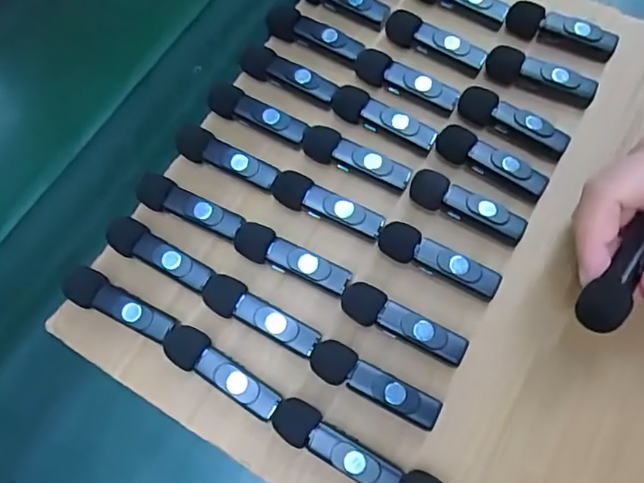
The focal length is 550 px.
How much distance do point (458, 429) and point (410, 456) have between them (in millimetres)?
27

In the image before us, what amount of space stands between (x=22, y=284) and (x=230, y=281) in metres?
0.120

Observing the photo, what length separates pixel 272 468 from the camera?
0.860ft

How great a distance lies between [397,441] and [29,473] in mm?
181

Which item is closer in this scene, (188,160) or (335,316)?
(335,316)

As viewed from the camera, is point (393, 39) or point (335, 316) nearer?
point (335, 316)

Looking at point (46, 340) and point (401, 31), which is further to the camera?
point (401, 31)

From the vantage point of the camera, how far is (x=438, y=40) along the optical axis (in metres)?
0.334

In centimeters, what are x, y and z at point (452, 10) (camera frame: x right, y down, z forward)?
(8.5, -15.0, 35.4)

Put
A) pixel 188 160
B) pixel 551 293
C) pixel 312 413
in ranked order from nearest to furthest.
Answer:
pixel 312 413
pixel 551 293
pixel 188 160

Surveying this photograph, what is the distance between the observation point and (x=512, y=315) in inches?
11.20

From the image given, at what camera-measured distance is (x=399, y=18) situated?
1.121ft

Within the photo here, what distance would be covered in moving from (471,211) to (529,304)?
0.057m

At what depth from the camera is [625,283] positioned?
0.760 feet

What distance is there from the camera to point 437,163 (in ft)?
1.040

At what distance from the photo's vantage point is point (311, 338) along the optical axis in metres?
0.274

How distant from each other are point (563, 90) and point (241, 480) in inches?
10.91

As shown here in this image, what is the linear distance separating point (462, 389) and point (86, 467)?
19.1 cm

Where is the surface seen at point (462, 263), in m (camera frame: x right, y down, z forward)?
(0.072, 0.011, 0.279)

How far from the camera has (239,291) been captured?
284 millimetres

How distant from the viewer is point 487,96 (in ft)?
1.035

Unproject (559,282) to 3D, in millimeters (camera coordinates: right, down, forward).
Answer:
(125, 22, 289)

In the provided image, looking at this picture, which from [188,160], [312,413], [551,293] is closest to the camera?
[312,413]
